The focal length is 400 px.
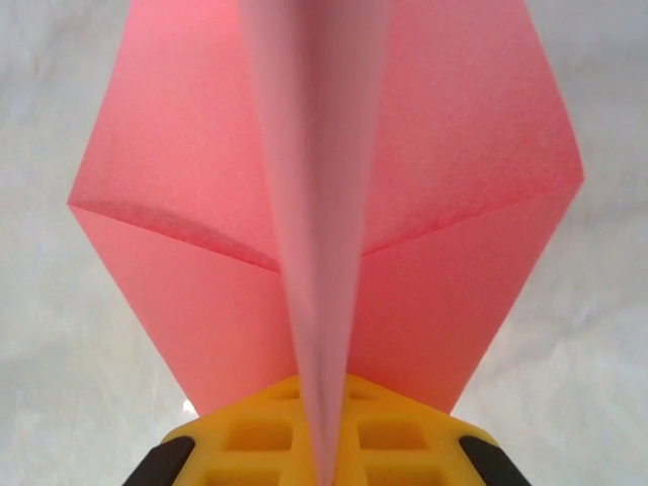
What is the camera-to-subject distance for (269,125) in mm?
88

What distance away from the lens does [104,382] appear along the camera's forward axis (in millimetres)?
146

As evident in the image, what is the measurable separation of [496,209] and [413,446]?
0.159 ft

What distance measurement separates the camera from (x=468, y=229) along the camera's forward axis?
8.1cm

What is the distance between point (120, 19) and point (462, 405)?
0.164 meters

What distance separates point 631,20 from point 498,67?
0.055 metres

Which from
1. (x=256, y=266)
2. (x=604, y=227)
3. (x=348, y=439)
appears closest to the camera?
(x=348, y=439)

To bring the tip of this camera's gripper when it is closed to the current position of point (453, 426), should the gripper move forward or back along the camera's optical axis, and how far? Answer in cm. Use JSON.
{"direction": "back", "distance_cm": 2.7}

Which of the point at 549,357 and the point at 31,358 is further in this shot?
the point at 31,358

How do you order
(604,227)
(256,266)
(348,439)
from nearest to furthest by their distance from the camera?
(348,439) → (256,266) → (604,227)

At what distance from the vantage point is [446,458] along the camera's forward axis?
0.057 metres

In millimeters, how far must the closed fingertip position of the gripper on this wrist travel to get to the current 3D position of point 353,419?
25

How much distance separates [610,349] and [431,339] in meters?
0.070

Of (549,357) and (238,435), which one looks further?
(549,357)

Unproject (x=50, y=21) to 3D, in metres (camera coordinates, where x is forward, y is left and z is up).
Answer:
(0.130, 0.088, 0.073)

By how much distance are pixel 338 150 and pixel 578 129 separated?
0.243 feet

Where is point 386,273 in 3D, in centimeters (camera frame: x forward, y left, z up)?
(8.1, -1.4, -0.6)

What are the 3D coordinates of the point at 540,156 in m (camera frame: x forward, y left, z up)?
(0.085, -0.047, 0.019)

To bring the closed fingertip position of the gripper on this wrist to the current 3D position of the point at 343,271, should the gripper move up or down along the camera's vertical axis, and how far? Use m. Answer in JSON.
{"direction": "up", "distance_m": 0.029}

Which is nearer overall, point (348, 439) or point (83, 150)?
point (348, 439)

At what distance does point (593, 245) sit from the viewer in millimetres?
113

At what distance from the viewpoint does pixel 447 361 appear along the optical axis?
0.088 metres

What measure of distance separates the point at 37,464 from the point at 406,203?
0.582 ft

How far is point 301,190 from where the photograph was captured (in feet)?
0.278

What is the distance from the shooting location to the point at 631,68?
106 millimetres

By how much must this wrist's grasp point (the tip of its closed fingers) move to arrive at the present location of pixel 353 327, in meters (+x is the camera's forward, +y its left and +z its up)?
(-0.011, -0.006, 0.018)

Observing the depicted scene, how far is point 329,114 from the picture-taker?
0.083 metres
